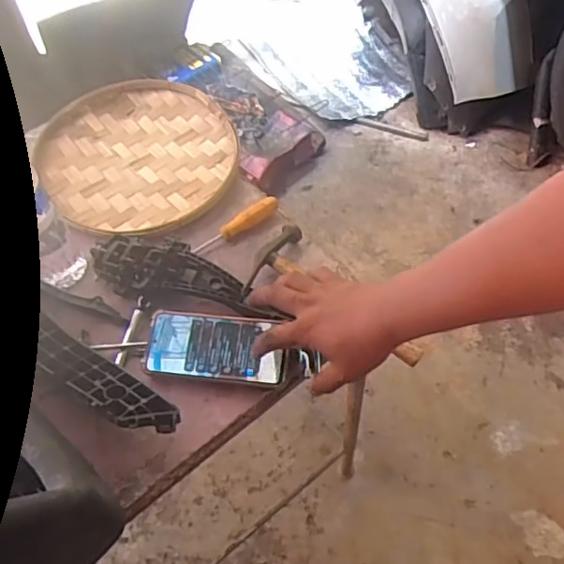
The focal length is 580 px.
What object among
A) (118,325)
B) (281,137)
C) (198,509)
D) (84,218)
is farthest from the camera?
(281,137)

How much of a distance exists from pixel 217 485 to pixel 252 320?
726 millimetres

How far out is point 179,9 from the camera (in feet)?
5.199

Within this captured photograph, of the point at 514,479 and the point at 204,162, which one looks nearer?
the point at 204,162

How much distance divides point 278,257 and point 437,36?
1.189 meters

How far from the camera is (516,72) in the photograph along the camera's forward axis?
1635 mm

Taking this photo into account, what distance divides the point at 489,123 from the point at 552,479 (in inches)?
39.69

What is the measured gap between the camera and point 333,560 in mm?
1195

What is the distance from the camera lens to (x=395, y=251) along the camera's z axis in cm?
154.9

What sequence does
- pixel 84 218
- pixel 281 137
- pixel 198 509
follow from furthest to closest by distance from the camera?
pixel 281 137 > pixel 198 509 > pixel 84 218

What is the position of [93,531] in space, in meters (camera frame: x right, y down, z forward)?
(-0.167, 0.221, 0.515)

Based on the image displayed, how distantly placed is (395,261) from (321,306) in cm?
99.4

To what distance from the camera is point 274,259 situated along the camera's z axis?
72.0cm

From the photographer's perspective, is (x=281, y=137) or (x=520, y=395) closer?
(x=520, y=395)

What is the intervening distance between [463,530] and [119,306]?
0.919 m

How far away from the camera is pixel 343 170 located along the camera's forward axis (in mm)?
1716

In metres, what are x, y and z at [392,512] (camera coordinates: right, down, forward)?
(0.236, 0.494, 1.251)

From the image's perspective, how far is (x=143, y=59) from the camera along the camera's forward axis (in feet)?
5.411

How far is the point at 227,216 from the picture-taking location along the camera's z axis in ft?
2.589

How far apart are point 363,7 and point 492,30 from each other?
541 mm

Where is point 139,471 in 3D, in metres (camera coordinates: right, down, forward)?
(-0.149, 0.198, 0.609)

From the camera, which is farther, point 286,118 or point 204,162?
point 286,118

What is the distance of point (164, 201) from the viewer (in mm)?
795
